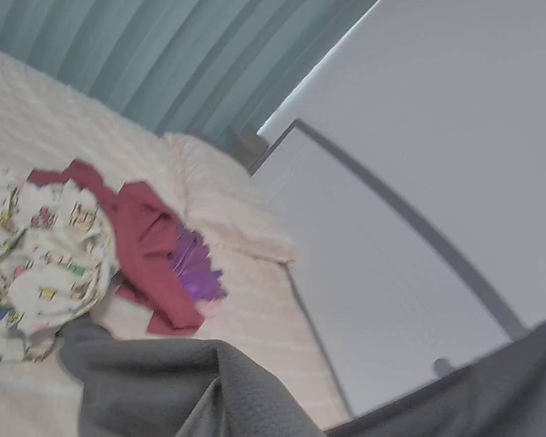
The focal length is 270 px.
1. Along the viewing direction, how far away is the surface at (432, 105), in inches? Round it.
32
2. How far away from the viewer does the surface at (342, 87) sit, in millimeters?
1212
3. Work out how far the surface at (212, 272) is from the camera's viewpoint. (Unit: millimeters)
576
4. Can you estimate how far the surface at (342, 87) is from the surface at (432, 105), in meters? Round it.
0.51
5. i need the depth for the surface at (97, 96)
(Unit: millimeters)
1167
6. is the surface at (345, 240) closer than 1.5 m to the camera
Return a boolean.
true
